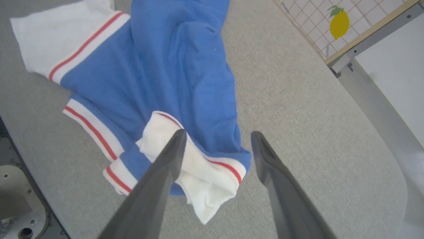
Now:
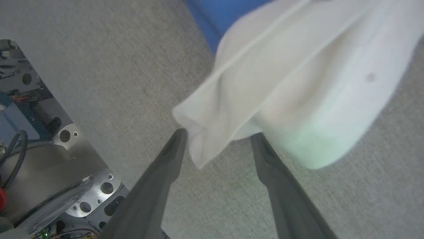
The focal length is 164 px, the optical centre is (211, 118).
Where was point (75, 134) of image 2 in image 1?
[5, 175]
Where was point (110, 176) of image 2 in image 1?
[32, 221]
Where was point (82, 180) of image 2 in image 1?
[2, 222]
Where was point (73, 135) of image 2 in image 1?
[3, 177]
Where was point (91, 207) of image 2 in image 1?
out of view
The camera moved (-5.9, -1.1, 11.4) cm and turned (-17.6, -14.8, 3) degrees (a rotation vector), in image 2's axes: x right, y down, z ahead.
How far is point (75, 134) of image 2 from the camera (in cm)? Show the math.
Same point in image 1: (5, 175)
Lens distortion: too large to triangulate
Depth: about 32.7 cm
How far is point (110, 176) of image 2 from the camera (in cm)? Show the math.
Same point in image 1: (32, 221)
Lens distortion: too large to triangulate
Depth: about 37.3 cm
